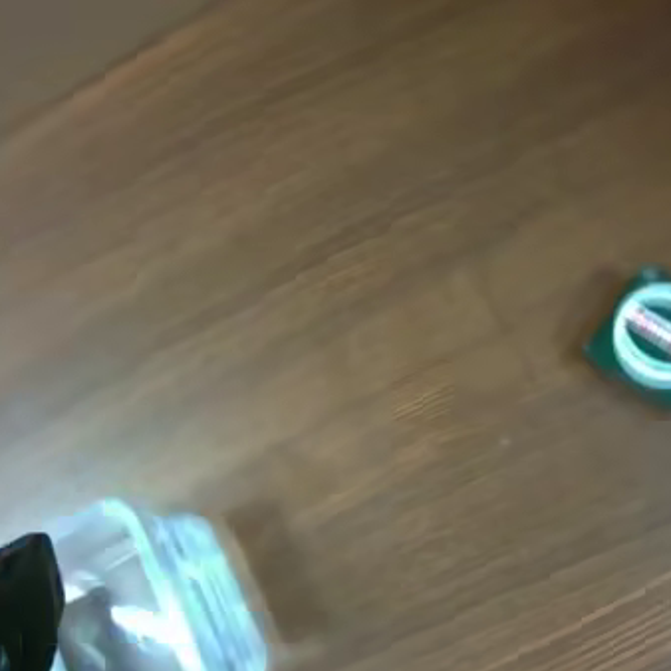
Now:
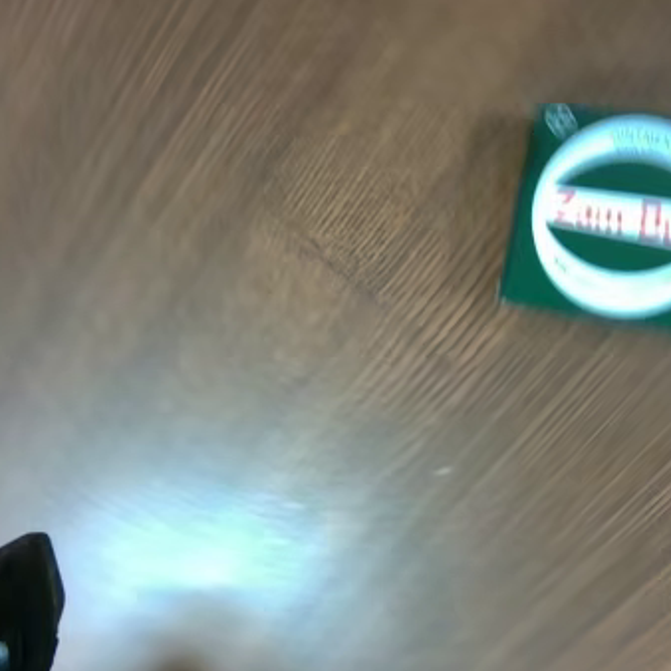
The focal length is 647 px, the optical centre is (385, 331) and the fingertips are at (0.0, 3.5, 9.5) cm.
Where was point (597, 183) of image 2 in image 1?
[658, 311]
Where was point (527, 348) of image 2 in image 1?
[581, 389]
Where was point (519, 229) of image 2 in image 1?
[609, 318]
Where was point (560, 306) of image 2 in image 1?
[614, 367]
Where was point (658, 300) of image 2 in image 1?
[666, 381]
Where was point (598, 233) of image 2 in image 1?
[648, 335]
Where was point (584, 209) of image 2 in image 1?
[646, 321]
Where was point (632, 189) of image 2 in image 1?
out of view
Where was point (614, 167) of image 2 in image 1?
[667, 308]
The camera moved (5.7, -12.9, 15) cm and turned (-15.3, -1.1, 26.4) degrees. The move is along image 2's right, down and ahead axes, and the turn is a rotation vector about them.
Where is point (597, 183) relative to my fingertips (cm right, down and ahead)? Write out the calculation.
Same point in image 1: (658, 311)
Lens distortion: small
With the camera's turn undone = (658, 311) rotated by (15.3, 1.1, -26.4) degrees = (611, 2)
Disparity in y = 2 - 183 = -181 px
Pixels from centre = 2 - 331 = -329 px
Depth = (focal length * move down - pixels from centre * move ahead) / disparity = (647 * (-12.9) - (-329) * 15) / (-181) = (-8346.3 - (-4935)) / (-181) = -3411.3 / (-181) = 18.8 cm
Right of the camera = (x - centre x) * depth / focal length = (597 - 385) * 18.8 / 647 = 6.2 cm
Down from the camera = (y - centre y) * depth / focal length = (183 - 331) * 18.8 / 647 = -4.3 cm
Offset = (right, down, depth) - fingertips = (6.2, -4.3, 18.8) - (0.0, 3.5, 9.5) = (6.2, -7.8, 9.3) cm
Between the fingers? no
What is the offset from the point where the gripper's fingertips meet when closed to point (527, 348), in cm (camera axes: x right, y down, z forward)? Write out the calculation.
Same point in image 1: (581, 389)
Lens distortion: small
With the camera's turn undone = (581, 389) rotated by (15.3, 1.1, -26.4) degrees = (566, 120)
Disparity in y = 120 - 348 = -228 px
Pixels from centre = 120 - 331 = -211 px
Depth = (focal length * move down - pixels from centre * move ahead) / disparity = (647 * (-12.9) - (-211) * 15) / (-228) = (-8346.3 - (-3165)) / (-228) = -5181.3 / (-228) = 22.7 cm
Right of the camera = (x - centre x) * depth / focal length = (527 - 385) * 22.7 / 647 = 5.0 cm
Down from the camera = (y - centre y) * depth / focal length = (348 - 331) * 22.7 / 647 = 0.6 cm
Offset = (right, down, depth) - fingertips = (5.0, 0.6, 22.7) - (0.0, 3.5, 9.5) = (5.0, -2.9, 13.2) cm
Between the fingers? no
